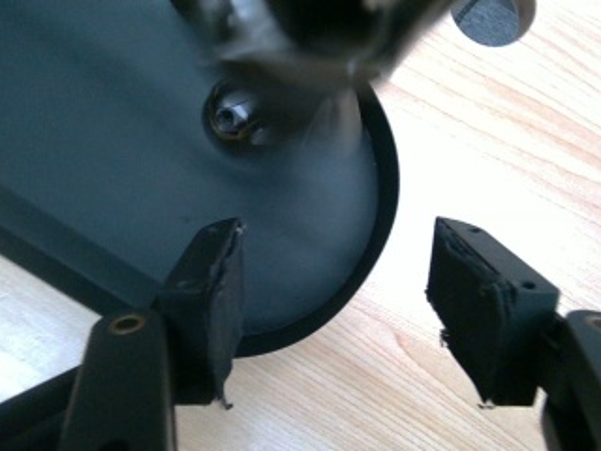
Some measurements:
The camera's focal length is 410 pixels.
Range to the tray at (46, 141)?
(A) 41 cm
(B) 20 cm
(B)
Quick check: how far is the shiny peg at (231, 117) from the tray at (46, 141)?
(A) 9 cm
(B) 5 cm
(A)
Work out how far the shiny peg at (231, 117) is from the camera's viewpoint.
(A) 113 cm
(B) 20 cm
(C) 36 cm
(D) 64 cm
(B)
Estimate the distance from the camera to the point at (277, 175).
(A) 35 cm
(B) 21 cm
(B)
